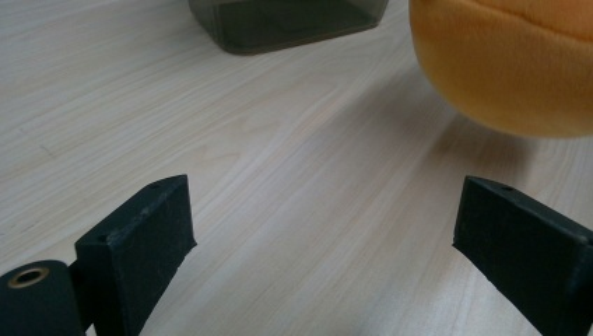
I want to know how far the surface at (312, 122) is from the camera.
9.0 in.
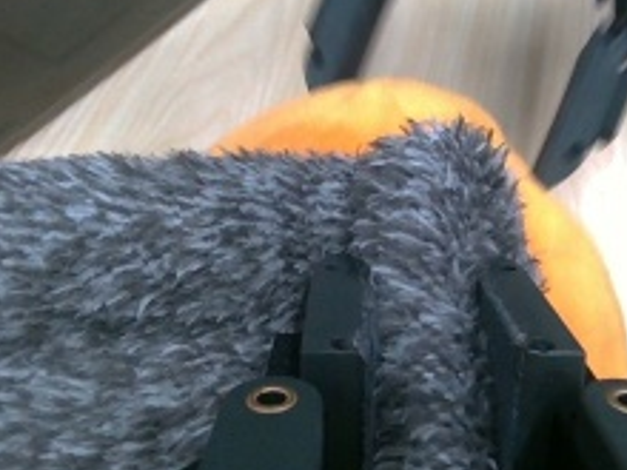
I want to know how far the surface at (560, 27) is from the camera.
11.4 in.
